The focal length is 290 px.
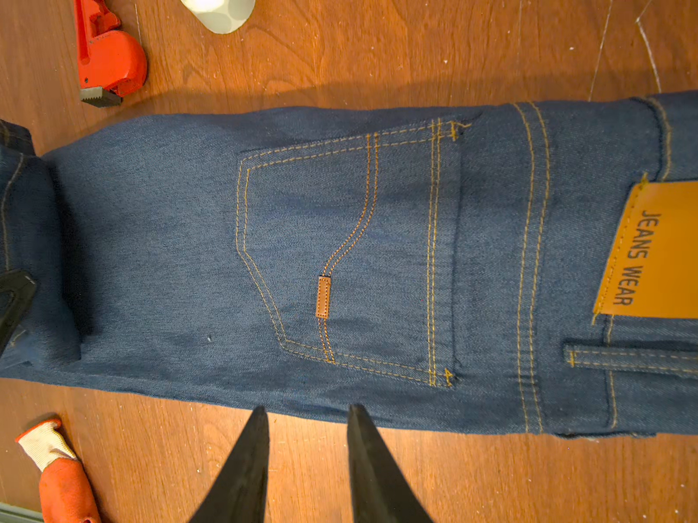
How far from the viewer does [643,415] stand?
179 millimetres

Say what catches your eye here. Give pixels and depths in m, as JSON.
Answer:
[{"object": "back pocket", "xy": [350, 253], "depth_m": 0.199}]

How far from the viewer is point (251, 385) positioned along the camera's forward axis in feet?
0.76

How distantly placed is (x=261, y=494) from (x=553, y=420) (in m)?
0.18

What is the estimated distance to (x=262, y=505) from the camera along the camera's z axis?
71 millimetres

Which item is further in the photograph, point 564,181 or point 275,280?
point 275,280

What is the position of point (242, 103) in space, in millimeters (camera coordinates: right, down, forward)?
(-85, -117, 219)

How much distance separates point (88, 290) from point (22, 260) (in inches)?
2.19

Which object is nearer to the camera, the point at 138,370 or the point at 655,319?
the point at 655,319

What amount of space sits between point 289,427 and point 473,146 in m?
0.24

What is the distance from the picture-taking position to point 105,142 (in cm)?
20.1

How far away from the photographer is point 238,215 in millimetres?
201

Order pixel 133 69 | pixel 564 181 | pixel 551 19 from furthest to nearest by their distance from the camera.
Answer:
1. pixel 133 69
2. pixel 551 19
3. pixel 564 181

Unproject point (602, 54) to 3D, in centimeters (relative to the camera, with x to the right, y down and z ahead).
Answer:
(14.4, -11.2, 18.9)

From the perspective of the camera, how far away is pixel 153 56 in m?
0.22

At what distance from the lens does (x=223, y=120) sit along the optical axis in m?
0.19

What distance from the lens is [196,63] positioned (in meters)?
0.22
